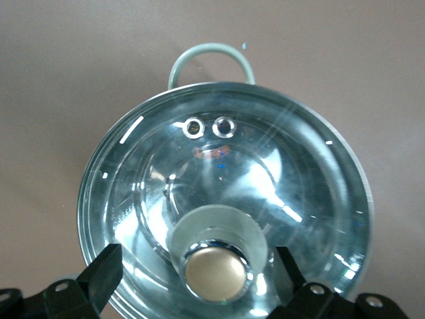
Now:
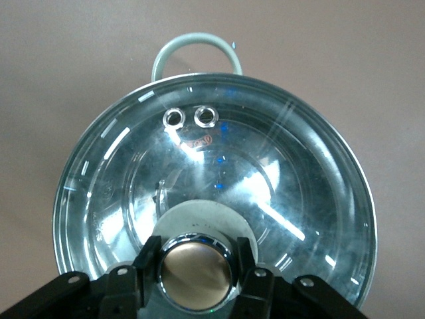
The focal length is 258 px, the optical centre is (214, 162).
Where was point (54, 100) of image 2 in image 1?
[67, 92]
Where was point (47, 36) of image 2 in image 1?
[61, 28]
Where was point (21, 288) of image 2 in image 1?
[34, 267]
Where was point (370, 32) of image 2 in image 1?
[379, 39]
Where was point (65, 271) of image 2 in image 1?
[82, 258]
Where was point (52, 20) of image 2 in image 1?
[66, 12]
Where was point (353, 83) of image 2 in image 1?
[358, 89]
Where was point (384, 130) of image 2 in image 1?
[384, 136]
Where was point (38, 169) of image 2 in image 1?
[50, 157]
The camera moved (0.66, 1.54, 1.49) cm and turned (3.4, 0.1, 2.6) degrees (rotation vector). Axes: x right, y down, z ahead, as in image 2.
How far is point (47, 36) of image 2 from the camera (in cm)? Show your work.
Same point in image 1: (61, 28)
Lens distortion: small
Corrected for the turn = (61, 28) rotated by (-3.4, -0.1, -2.6) degrees = (59, 54)
Disparity in y = 54 − 36 = 18 px
Pixels from centre = 54 − 162 = -108 px
Depth = (focal length × move down − pixels from centre × move ahead) / disparity = (258 × 1.54 − (-108) × 1.49) / 18 = (397.32 − (-160.92)) / 18 = 558.24 / 18 = 31.0 cm
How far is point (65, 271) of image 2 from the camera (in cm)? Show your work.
Same point in image 1: (82, 258)
Lens distortion: small
Corrected for the turn = (82, 258) rotated by (-3.4, -0.1, -2.6) degrees = (83, 282)
Disparity in x = 83 − 65 = 18 px
Pixels from centre = 83 − 214 = -131 px
Depth = (focal length × move right − pixels from centre × move ahead) / disparity = (258 × 0.66 − (-131) × 1.49) / 18 = (170.28 − (-195.19)) / 18 = 365.47 / 18 = 20.3 cm
